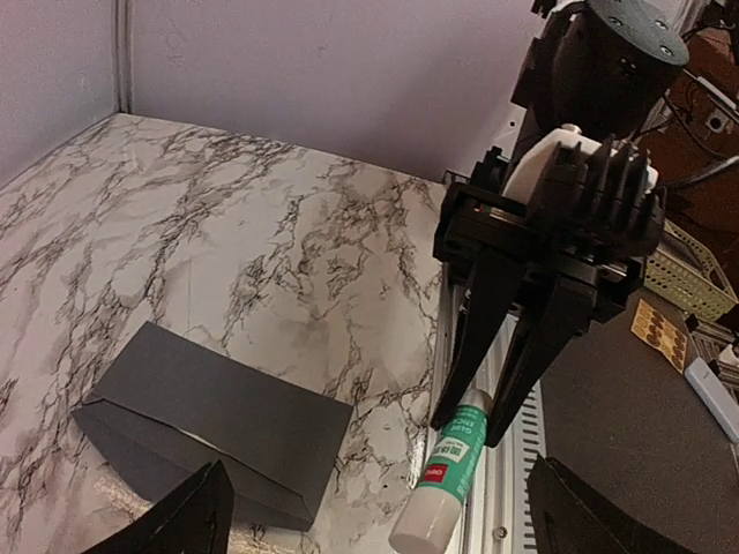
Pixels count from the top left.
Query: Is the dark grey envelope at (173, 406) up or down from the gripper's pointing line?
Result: down
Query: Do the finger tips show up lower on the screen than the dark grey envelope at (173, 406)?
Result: yes
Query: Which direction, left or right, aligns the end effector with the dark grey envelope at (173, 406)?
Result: left
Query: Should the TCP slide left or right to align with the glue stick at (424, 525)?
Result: right
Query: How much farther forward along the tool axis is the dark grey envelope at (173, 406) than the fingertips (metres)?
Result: 0.15 metres
